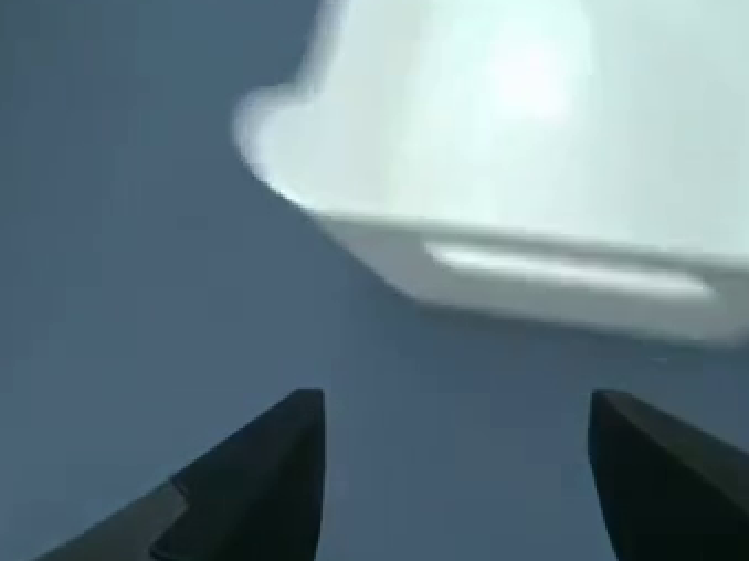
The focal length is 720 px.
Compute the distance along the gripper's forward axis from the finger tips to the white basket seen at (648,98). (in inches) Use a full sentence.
Only counting the approach direction, the white basket seen at (648,98) is forward of the fingertip plane by 5 inches.
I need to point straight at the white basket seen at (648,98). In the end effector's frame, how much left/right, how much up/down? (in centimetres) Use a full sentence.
Aligning the claw with the white basket seen at (648,98) in the tool frame takes 7 centimetres right and 4 centimetres up.
